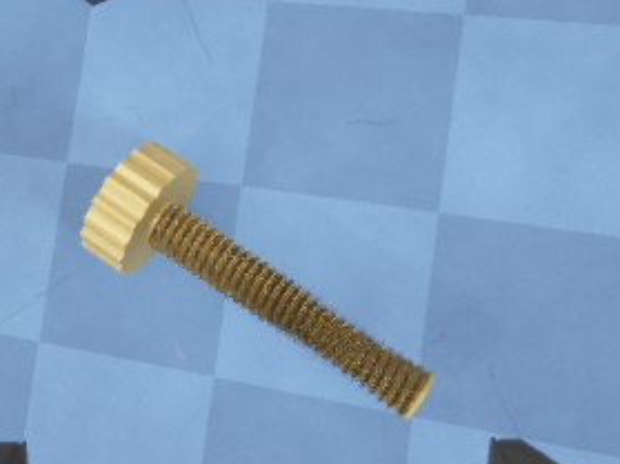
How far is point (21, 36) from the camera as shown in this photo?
25.6cm

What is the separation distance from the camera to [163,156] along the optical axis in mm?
223

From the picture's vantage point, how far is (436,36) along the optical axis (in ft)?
0.791

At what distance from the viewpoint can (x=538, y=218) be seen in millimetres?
237

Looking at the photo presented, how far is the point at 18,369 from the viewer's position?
25.4 centimetres

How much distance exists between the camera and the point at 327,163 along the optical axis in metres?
0.244

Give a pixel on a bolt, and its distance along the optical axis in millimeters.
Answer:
(158, 220), 223 millimeters

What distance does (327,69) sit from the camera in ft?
0.802

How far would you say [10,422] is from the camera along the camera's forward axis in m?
0.254
